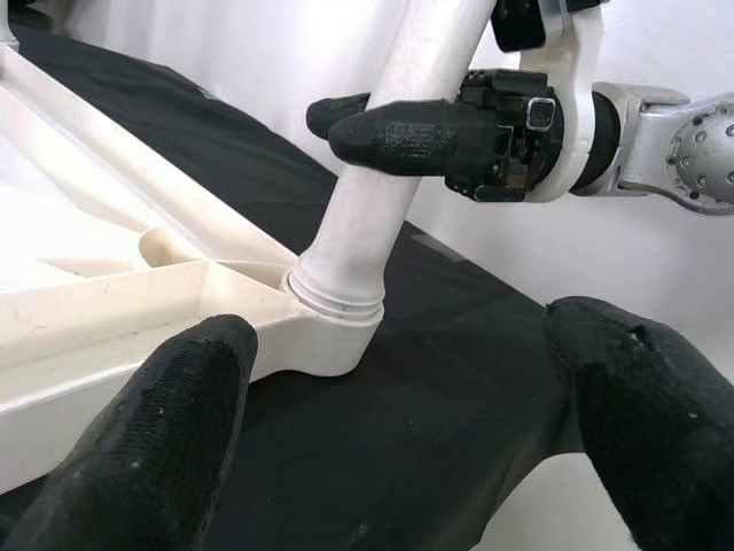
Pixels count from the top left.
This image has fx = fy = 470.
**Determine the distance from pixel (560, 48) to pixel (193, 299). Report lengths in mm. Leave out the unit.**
204

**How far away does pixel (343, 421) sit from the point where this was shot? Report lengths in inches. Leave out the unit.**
9.2

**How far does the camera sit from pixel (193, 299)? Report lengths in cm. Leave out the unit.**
22.9

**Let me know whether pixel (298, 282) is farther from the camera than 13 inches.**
no

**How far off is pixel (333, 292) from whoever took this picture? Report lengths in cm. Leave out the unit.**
24.0

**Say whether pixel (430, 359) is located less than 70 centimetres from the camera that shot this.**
yes

